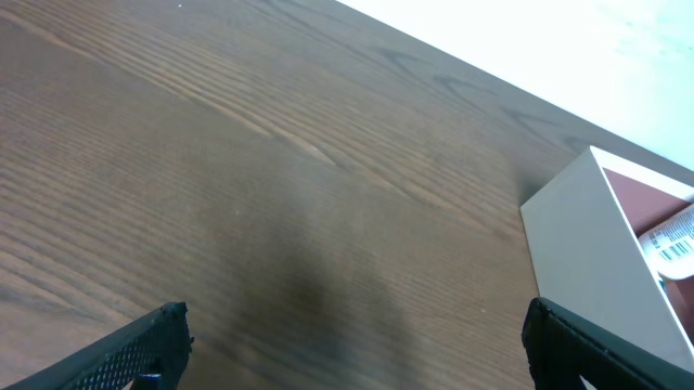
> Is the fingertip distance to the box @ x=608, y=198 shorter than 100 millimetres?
No
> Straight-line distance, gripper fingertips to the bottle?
Roughly 365 millimetres
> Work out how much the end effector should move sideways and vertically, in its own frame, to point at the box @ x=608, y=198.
Right 192 millimetres; down 43 millimetres
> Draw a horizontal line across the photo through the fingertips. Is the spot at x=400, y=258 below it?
No
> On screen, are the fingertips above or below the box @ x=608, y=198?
Below
